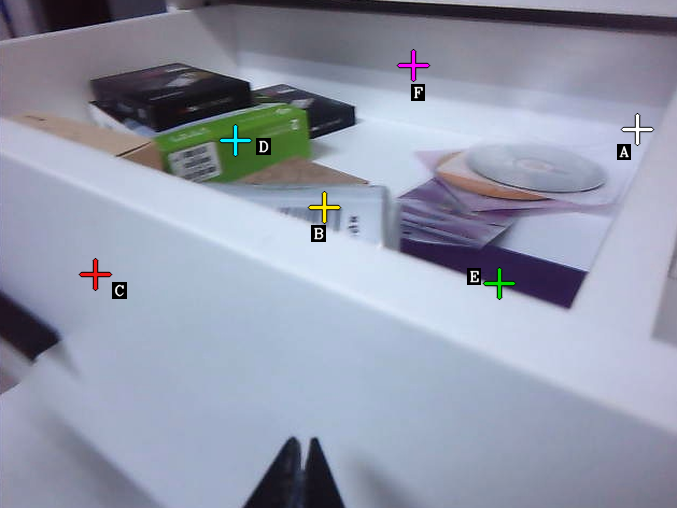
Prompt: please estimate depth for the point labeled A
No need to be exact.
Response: 44 cm

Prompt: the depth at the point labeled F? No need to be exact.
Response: 53 cm

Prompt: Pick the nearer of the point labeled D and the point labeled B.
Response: The point labeled B

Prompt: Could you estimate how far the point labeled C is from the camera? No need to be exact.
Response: 16 cm

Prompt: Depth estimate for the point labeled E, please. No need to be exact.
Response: 27 cm

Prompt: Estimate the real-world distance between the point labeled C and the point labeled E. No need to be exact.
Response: 20 cm

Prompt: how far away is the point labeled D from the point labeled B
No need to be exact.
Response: 23 cm

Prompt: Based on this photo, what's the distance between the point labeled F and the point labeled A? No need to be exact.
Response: 23 cm

